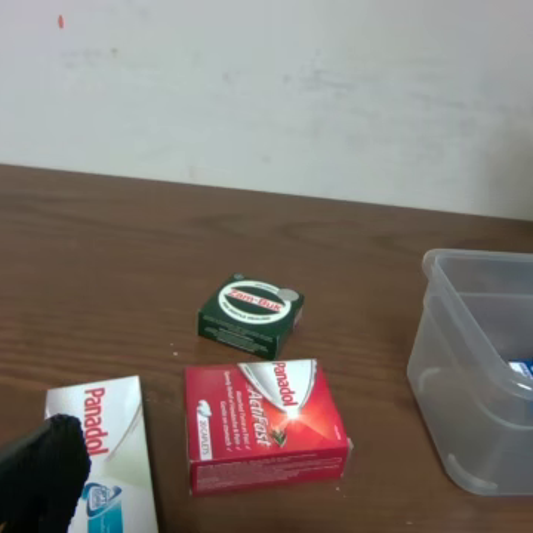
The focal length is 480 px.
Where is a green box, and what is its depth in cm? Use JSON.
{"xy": [247, 317], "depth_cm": 35.7}
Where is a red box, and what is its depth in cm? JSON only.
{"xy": [267, 438], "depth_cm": 26.1}
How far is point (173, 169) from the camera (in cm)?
59.5
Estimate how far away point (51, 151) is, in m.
0.575
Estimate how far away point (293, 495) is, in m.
0.267
